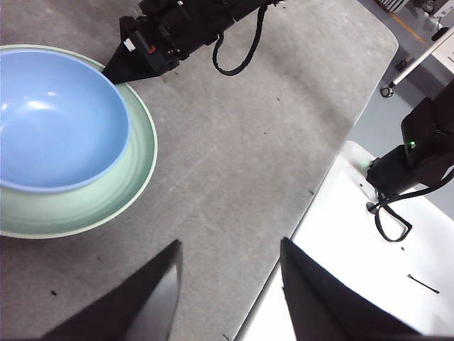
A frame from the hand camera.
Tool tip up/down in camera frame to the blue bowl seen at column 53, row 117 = up
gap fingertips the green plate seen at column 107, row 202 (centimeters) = 20.4
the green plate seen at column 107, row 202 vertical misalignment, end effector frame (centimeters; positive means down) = 5.9
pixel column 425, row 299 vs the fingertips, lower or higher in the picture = lower
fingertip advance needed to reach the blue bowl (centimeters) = 20.0
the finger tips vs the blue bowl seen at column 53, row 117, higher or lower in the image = lower
